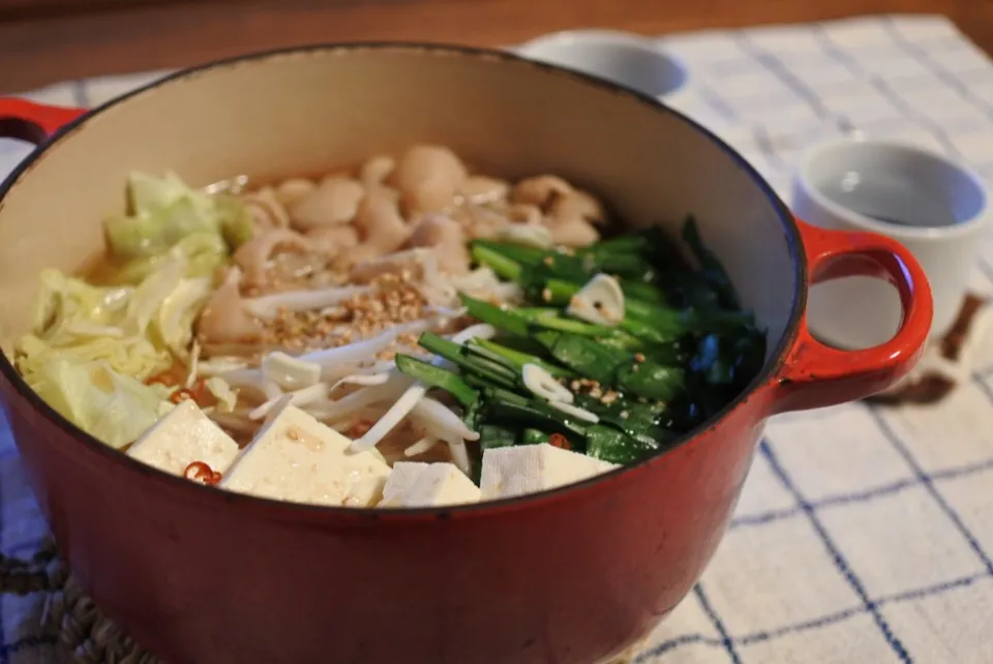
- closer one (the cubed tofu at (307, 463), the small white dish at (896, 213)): the cubed tofu
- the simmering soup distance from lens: 44.0 centimeters
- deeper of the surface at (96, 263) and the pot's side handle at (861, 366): the surface at (96, 263)
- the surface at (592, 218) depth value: 50.2 centimeters
